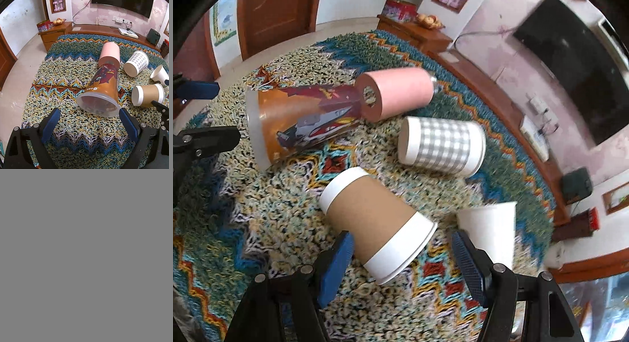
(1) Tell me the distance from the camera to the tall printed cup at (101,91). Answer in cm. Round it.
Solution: About 13 centimetres
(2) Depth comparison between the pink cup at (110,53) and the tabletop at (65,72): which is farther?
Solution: The tabletop
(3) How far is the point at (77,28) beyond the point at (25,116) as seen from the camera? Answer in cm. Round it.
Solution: About 95 centimetres
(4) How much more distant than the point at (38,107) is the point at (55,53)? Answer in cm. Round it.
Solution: About 11 centimetres
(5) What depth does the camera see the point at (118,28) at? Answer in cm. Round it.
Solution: About 107 centimetres
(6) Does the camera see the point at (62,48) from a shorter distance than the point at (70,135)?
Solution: Nope
